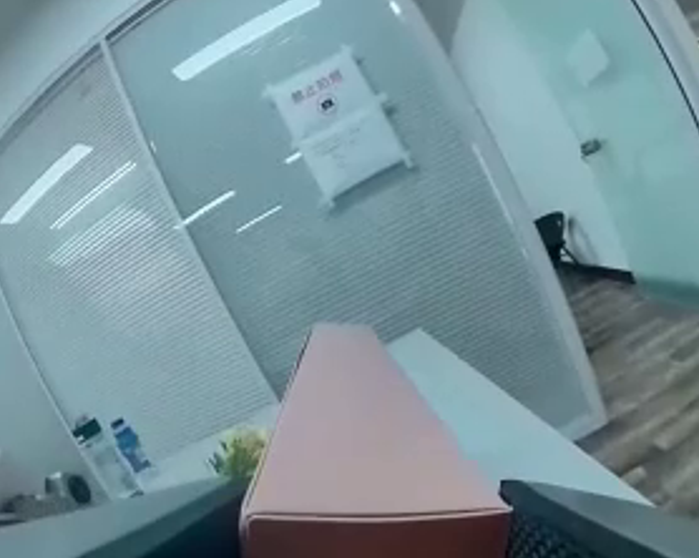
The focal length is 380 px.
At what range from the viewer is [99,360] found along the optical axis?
1.503m

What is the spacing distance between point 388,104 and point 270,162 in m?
0.470

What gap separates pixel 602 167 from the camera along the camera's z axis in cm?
195.0

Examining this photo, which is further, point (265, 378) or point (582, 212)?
point (582, 212)

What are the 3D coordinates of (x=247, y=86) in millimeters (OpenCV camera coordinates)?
(-383, -718, 1322)

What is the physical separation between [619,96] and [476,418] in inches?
75.37

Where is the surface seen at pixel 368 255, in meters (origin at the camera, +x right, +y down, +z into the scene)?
(0.066, -0.086, 1.344)

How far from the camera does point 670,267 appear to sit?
169.5 centimetres

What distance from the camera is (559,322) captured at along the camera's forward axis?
4.189ft

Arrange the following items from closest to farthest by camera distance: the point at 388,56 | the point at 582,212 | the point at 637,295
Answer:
the point at 388,56 → the point at 637,295 → the point at 582,212

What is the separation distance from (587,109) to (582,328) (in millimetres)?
1318

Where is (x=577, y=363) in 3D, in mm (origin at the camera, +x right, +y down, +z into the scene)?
(861, 316, 1275)

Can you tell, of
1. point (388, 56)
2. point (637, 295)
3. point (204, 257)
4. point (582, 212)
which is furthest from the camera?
point (582, 212)

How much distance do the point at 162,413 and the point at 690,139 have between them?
256.5 cm

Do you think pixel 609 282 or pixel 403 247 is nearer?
pixel 403 247

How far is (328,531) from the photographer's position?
0.070m

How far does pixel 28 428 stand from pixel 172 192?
5.005ft

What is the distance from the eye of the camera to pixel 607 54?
1.458 m

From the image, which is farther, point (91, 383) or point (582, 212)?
point (582, 212)

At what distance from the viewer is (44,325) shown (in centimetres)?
152.7

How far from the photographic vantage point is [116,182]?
1.411 m

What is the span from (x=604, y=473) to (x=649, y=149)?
1.925 m

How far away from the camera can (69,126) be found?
1.420m
